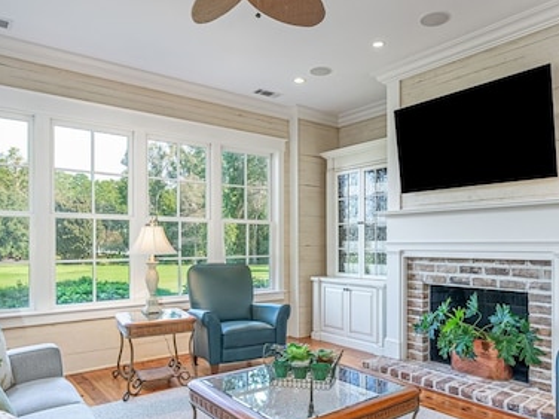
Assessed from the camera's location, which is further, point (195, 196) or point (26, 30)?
point (195, 196)

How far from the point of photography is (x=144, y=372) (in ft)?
13.0

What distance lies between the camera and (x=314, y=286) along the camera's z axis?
5.59 meters

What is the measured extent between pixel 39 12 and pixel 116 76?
1058 mm

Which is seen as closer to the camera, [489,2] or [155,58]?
[489,2]

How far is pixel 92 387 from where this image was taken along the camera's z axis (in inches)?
147

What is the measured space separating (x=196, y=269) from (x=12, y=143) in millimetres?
1955

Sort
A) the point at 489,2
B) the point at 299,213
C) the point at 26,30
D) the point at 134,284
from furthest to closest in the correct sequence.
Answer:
1. the point at 299,213
2. the point at 134,284
3. the point at 26,30
4. the point at 489,2

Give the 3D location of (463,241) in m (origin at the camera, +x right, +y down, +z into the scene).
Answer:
(1.62, 0.29, 3.77)

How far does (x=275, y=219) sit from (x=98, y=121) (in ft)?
7.47

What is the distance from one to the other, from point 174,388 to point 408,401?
7.12 feet

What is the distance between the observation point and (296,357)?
2308 mm

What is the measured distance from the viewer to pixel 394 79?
448cm

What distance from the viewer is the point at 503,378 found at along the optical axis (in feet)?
11.2

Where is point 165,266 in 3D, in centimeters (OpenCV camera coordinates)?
(-122, 63, 481)

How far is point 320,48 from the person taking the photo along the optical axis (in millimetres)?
4016

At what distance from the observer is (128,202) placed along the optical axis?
463 centimetres

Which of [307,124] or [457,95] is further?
[307,124]

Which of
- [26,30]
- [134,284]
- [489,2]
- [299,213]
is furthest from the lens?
[299,213]

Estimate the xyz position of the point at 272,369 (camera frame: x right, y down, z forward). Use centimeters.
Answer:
(-4, 97, 259)

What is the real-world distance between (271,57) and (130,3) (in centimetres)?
131

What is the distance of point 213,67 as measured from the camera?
454cm

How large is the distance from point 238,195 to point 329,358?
334 cm
